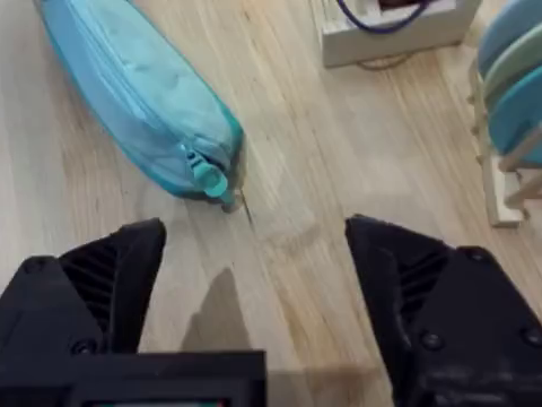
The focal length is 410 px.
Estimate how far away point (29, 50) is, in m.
0.393
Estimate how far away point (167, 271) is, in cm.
30.8
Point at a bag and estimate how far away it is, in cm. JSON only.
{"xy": [131, 92], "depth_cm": 25.7}
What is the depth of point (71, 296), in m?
0.126
